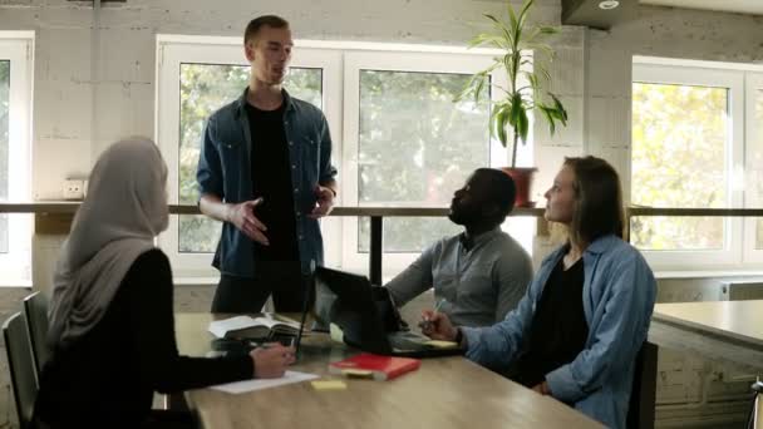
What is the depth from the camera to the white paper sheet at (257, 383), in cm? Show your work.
Edges: (217, 390), (310, 373)
Physical span parallel to the image plane ≈ 19.3 cm
Span in the image = √((310 - 217)² + (390 - 373)²) = 95 px
Focal length ≈ 820 px
Depth = focal length · physical span / span in the image = 820 · 19.3 / 95 = 166.6 cm
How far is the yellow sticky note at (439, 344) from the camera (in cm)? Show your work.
Edges: (424, 343), (458, 346)
Physical span parallel to the image plane ≈ 8.4 cm
Span in the image = √((458 - 424)² + (346 - 343)²) = 34 px
Depth = focal length · physical span / span in the image = 820 · 8.4 / 34 = 202.6 cm
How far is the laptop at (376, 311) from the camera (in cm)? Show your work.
Edges: (319, 267), (434, 356)
Physical span parallel to the image plane ≈ 35.3 cm
Span in the image = √((434 - 319)² + (356 - 267)²) = 145 px
Depth = focal length · physical span / span in the image = 820 · 35.3 / 145 = 199.6 cm
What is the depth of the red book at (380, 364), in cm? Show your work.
Edges: (332, 363), (412, 371)
Physical span parallel to the image plane ≈ 17.8 cm
Span in the image = √((412 - 332)² + (371 - 363)²) = 80 px
Depth = focal length · physical span / span in the image = 820 · 17.8 / 80 = 182.4 cm
